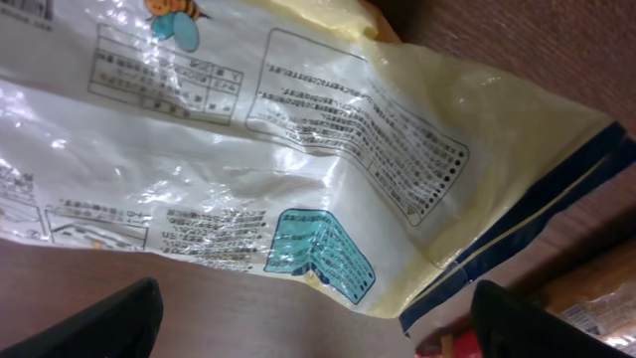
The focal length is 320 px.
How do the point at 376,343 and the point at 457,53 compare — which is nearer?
the point at 457,53

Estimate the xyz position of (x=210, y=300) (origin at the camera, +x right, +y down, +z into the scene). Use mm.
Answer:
(-68, 80, 209)

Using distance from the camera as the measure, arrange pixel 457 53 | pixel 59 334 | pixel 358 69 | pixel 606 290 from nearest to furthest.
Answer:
1. pixel 59 334
2. pixel 358 69
3. pixel 457 53
4. pixel 606 290

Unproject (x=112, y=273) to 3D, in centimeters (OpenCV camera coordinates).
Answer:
(-11.8, 5.6, 18.6)

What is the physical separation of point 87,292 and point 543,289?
297 mm

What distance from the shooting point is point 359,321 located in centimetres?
23.7

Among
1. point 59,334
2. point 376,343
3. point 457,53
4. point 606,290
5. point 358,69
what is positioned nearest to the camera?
point 59,334

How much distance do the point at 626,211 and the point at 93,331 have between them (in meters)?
0.257

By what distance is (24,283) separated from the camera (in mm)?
185

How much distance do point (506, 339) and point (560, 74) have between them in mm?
114

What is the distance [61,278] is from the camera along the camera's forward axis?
185mm

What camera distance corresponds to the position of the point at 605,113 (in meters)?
0.146

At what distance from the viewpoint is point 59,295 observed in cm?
19.4

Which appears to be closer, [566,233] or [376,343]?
[566,233]

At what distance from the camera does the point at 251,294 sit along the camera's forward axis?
20.8cm

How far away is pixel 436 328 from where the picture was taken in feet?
0.825

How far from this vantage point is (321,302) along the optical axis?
0.717ft

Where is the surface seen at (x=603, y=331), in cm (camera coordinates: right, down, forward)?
(18.0, 9.6, 20.0)

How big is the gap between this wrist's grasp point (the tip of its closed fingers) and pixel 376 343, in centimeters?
19.8

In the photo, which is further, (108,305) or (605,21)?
(605,21)

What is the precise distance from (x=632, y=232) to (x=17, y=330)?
399 millimetres

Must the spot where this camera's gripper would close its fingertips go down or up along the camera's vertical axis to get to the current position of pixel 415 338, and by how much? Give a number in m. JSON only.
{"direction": "down", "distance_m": 0.095}

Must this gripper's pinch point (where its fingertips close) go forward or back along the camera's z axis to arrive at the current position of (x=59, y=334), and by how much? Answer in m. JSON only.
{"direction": "back", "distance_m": 0.033}

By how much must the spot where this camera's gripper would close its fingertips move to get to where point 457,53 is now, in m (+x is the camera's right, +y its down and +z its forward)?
(0.056, -0.083, 0.030)

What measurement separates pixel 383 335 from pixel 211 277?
14.4 centimetres

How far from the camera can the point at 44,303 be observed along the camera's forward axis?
198 millimetres
